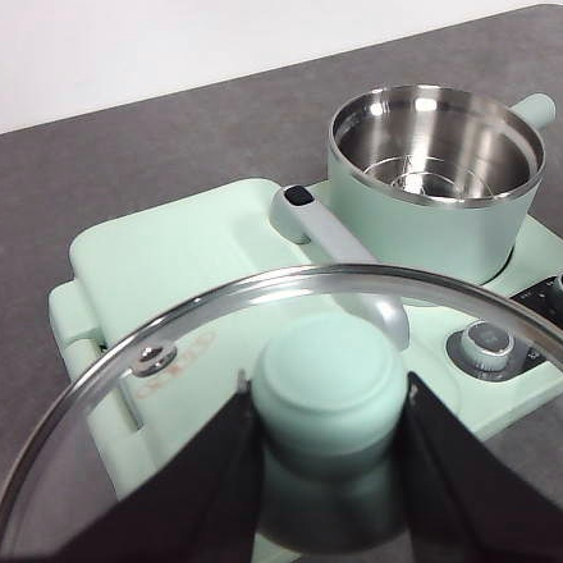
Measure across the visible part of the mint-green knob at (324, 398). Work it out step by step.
Actual size ≈ 3.2 cm
Opposite edges: (301, 469), (352, 316)
Size in the image = √((352 − 301)² + (469 − 316)²) = 161 px
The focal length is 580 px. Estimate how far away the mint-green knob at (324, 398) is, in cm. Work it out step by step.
Depth = focal length × actual size / size in the image = 580 × 3.2 / 161 = 11.5 cm
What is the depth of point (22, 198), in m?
0.567
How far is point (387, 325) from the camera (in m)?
0.275
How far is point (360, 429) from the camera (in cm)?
10.3
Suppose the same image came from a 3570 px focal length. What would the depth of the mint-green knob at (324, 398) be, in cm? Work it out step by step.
Depth = focal length × actual size / size in the image = 3570 × 3.2 / 161 = 71.0 cm
